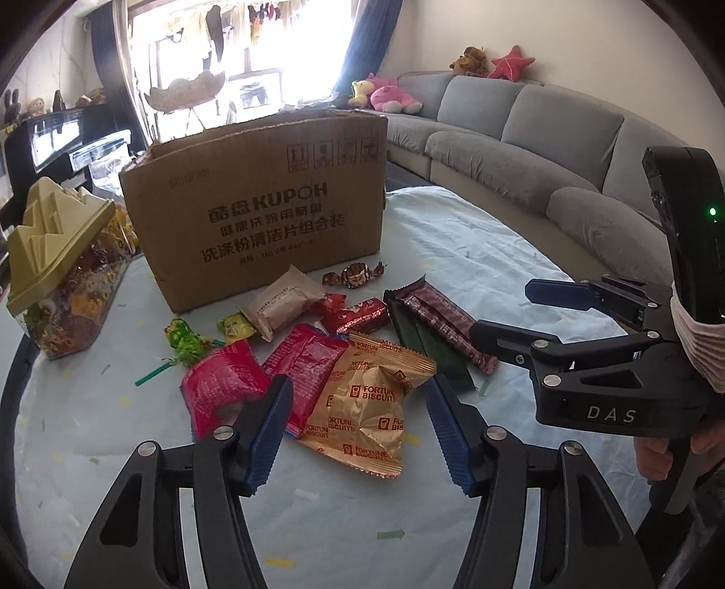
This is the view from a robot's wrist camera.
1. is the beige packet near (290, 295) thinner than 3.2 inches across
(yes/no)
yes
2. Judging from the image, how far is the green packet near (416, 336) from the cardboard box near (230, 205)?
7.0 inches
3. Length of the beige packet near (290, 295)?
2.3 inches
